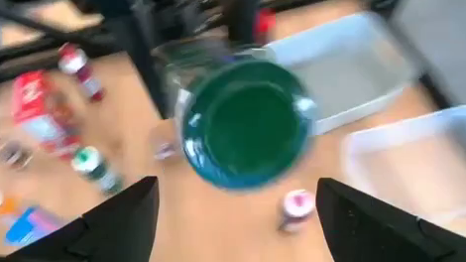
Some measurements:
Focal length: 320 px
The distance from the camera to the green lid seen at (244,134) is 106 mm.
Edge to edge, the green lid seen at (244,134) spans 44 mm.
